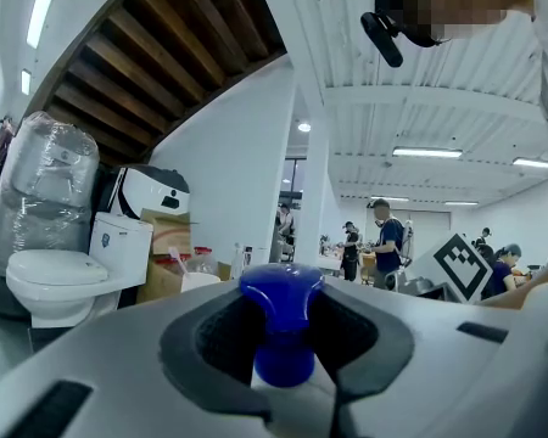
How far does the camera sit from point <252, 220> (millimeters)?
The z-distance from the camera to point <252, 220> is 1355 millimeters.
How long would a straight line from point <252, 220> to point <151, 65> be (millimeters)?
The Euclidean distance from point <252, 220> to point <151, 65> measures 1628 millimeters.
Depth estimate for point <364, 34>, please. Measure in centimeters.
Point <364, 34> appears at a camera distance of 105.4 centimeters.
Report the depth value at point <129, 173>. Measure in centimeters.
The depth of point <129, 173> is 110.5 centimeters.
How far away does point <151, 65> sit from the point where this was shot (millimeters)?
The distance between the lens and point <151, 65> is 1080 millimeters.
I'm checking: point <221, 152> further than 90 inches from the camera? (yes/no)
no
